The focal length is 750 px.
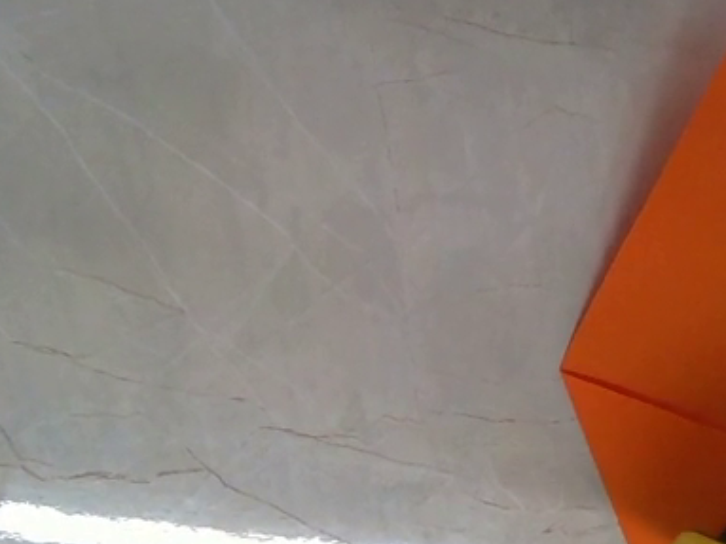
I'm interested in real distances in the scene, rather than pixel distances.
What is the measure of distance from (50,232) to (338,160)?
0.191 ft

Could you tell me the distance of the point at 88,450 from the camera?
0.159 meters

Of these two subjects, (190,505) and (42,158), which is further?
(190,505)

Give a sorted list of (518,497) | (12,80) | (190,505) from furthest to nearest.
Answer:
(518,497) → (190,505) → (12,80)

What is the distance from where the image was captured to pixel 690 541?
6.73 inches

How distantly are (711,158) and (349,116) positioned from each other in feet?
0.292

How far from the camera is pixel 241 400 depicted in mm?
165

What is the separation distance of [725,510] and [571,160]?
108 millimetres

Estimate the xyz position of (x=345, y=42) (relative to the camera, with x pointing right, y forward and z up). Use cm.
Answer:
(-0.3, 15.5, 4.7)

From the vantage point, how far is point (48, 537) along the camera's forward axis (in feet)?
0.527

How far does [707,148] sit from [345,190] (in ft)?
0.292

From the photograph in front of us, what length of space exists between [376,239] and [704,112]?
0.085 m

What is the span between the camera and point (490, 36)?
16.2cm

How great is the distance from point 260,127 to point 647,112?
0.301ft

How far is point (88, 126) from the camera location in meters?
0.147

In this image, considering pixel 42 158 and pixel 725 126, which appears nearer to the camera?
pixel 42 158

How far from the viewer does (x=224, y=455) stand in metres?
0.166

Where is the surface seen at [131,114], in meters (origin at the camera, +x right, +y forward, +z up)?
(-0.044, 0.148, 0.030)

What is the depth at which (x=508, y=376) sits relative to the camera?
0.592ft

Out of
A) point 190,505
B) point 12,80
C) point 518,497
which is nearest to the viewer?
point 12,80

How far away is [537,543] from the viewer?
19.3 cm

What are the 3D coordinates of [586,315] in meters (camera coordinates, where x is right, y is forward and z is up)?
(0.056, 0.182, -0.011)
